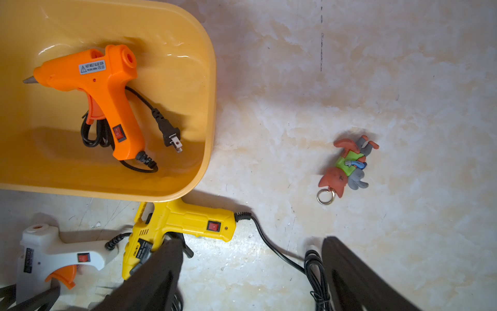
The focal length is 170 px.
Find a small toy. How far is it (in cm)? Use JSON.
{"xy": [340, 175], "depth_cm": 20.6}
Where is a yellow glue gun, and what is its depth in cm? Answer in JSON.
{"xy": [178, 217], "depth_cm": 20.4}
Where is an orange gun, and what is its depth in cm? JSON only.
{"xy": [88, 71], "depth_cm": 17.4}
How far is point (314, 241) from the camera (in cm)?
23.8
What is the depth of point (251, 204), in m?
0.234
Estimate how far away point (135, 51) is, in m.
0.214
